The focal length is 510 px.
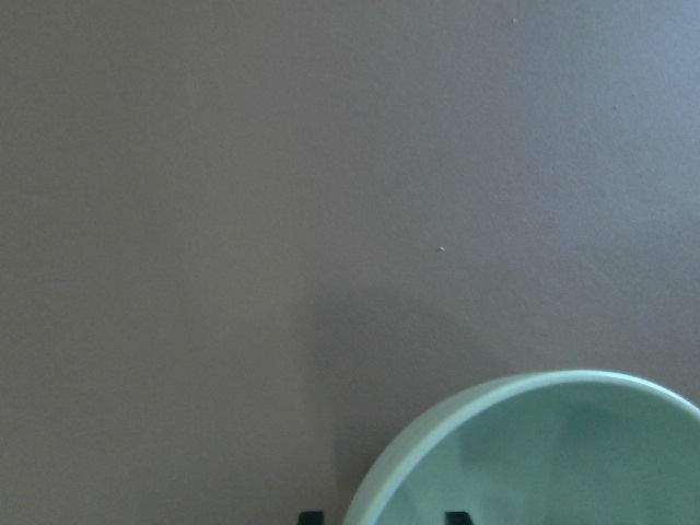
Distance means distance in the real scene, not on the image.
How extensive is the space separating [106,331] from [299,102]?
100 millimetres

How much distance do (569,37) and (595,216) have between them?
0.236 ft

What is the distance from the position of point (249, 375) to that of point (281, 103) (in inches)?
3.70

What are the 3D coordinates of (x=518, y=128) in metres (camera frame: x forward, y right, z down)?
(0.196, 0.065, -0.053)

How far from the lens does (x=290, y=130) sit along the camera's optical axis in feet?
0.581

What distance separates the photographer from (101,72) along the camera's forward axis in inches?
6.50

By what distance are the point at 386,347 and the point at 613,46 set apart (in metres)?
0.154

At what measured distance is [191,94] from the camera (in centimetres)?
17.1

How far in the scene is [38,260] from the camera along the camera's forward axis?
15.8cm

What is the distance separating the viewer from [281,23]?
0.586 feet

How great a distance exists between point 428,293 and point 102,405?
0.114 metres

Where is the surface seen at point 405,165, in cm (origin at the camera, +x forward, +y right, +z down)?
(18.5, 2.0, -3.6)

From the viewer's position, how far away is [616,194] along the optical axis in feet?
0.666

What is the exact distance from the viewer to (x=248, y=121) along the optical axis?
0.572 feet

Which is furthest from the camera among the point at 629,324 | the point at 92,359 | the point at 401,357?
the point at 629,324

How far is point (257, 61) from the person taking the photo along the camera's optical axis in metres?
0.176

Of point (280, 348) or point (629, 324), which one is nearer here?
point (280, 348)

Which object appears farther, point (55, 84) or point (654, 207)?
point (654, 207)

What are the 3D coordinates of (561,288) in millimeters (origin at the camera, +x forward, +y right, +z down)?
(196, 81, 9)

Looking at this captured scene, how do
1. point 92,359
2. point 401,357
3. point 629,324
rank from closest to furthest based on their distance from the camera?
1. point 92,359
2. point 401,357
3. point 629,324

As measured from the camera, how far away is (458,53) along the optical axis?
0.630 ft

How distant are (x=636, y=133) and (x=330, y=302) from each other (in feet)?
0.469

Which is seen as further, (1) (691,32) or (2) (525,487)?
(1) (691,32)
